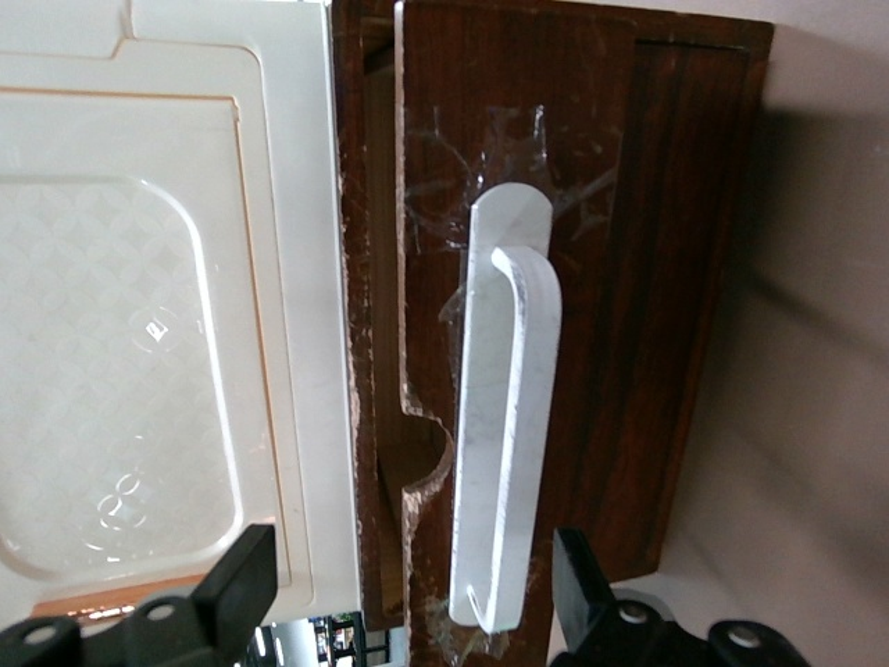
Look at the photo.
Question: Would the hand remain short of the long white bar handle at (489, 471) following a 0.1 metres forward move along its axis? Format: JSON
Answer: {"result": false}

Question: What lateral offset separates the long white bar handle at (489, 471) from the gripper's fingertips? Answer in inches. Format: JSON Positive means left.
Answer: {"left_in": -1.2}

